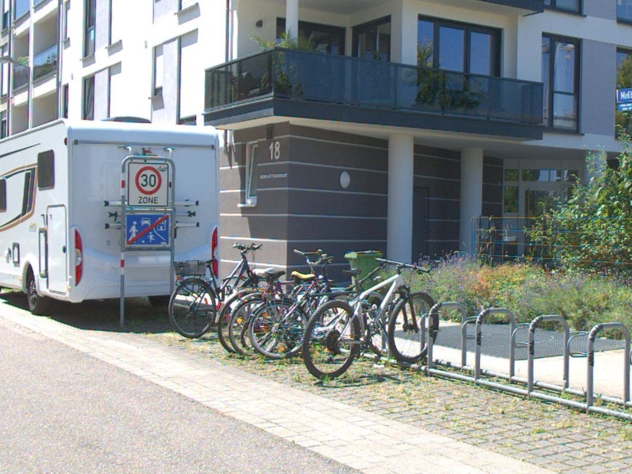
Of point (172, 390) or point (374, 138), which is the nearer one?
point (172, 390)

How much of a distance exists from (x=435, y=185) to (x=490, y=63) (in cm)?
322

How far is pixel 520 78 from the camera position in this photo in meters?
21.9

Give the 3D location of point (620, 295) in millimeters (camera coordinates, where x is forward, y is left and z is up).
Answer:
(12314, -4062, -740)

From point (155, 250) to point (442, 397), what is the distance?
699 centimetres

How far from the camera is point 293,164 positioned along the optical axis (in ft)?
62.7

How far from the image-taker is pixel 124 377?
8.78 m

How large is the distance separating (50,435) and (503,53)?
17.5 meters

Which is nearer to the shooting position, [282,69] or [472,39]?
[282,69]

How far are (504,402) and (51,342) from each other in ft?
19.9

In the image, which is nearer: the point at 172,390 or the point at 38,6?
the point at 172,390

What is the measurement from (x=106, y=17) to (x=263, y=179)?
40.2ft

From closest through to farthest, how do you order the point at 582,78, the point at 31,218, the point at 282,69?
the point at 31,218 → the point at 282,69 → the point at 582,78

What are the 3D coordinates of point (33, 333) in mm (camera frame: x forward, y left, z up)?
(12151, 3571, -1160)

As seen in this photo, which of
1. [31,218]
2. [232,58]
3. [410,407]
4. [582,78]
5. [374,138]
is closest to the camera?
[410,407]

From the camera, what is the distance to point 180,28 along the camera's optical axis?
945 inches

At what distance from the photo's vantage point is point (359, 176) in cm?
2101

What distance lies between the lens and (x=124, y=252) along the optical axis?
12791 mm

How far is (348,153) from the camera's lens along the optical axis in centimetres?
2067

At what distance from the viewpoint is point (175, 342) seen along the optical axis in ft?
36.6

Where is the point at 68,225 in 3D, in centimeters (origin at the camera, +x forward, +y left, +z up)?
(1329, 345, 15)

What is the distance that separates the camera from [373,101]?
1944 cm

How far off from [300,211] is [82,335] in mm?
7970
